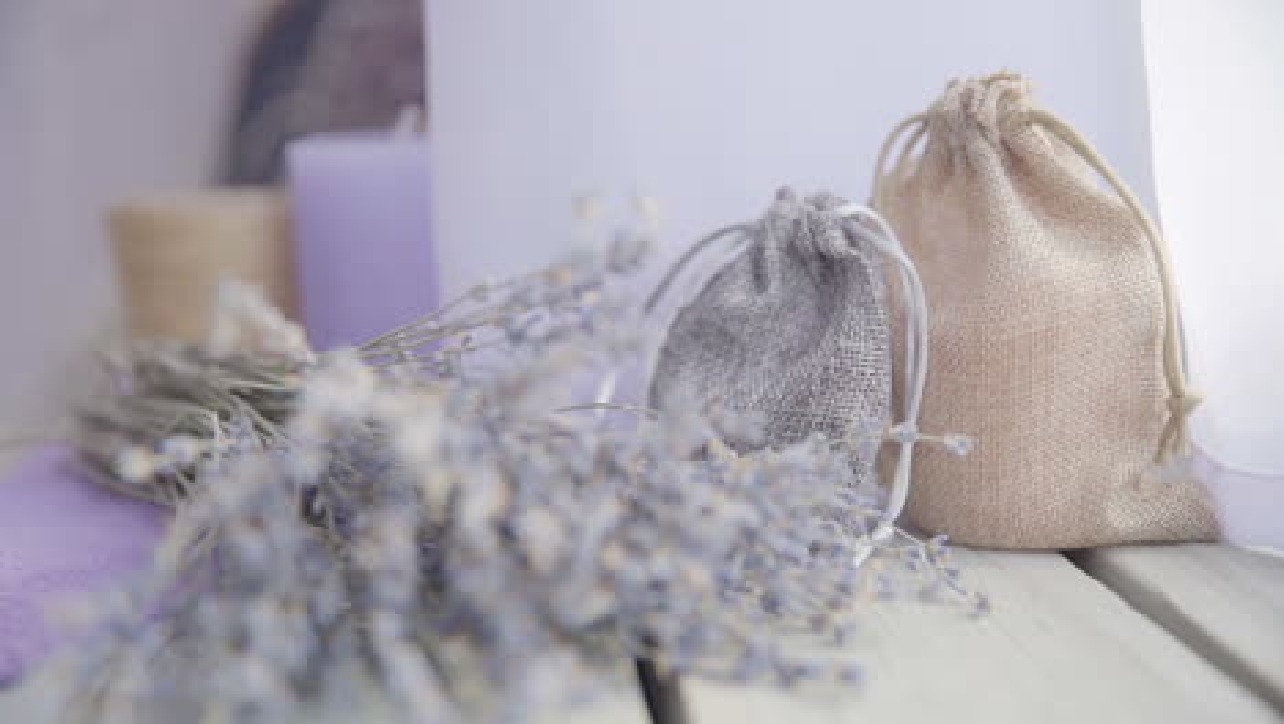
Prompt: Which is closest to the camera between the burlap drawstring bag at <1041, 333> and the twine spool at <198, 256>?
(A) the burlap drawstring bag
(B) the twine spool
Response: (A)

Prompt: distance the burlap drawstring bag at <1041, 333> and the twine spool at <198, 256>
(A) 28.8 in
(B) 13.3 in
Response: (B)

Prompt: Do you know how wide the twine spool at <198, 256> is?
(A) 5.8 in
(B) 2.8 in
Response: (B)

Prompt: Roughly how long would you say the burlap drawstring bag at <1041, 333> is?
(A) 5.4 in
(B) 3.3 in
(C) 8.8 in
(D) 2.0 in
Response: (A)

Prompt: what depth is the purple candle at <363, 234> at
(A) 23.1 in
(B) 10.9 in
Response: (A)

